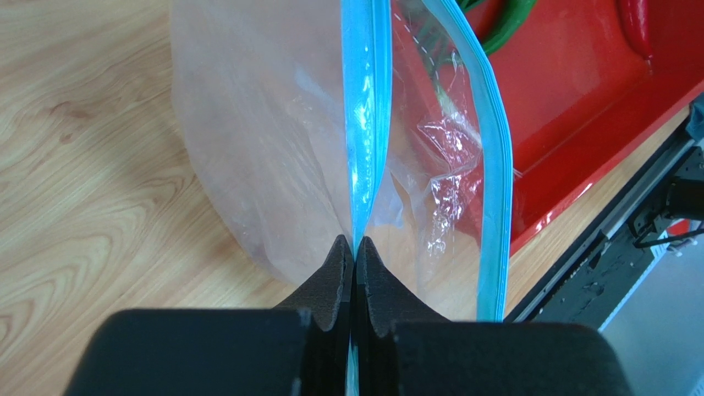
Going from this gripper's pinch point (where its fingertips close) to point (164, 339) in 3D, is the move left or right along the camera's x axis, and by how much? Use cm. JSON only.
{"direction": "left", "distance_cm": 1.6}

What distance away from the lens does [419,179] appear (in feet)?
1.106

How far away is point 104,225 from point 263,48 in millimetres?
189

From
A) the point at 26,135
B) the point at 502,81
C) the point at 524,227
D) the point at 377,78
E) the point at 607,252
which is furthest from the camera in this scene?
the point at 607,252

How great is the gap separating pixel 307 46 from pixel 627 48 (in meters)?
0.468

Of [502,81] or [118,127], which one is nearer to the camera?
[118,127]

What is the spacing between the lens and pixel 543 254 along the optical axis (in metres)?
0.485

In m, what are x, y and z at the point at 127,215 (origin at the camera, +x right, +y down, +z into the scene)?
(-0.184, 0.012, 0.284)

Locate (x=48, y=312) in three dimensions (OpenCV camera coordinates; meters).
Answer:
(-0.237, 0.086, 0.272)

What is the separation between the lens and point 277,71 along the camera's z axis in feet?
0.948

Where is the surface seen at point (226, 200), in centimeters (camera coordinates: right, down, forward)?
(-10.7, -0.1, 29.3)

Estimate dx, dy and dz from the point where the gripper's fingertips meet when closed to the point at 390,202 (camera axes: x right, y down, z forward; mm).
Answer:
(32, -18, 178)

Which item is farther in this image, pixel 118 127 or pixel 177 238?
pixel 177 238

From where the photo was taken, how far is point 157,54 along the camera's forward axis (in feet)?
0.910

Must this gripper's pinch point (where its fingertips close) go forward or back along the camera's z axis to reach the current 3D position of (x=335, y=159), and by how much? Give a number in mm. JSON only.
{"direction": "forward", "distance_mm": 149}

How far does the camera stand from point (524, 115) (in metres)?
0.433

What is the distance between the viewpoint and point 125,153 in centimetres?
27.8

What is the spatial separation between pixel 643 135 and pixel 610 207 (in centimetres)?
15.5

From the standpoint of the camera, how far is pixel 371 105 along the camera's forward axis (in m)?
0.106

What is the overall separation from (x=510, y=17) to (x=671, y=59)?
295 millimetres

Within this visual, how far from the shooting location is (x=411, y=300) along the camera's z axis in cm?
8.5

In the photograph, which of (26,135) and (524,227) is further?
(524,227)

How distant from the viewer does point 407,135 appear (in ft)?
1.110

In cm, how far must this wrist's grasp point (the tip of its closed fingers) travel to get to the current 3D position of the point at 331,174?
15.5

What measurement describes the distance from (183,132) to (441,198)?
0.773 feet

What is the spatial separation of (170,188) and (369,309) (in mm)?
270

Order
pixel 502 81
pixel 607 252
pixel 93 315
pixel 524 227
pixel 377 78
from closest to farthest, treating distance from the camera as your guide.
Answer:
pixel 377 78, pixel 93 315, pixel 524 227, pixel 502 81, pixel 607 252
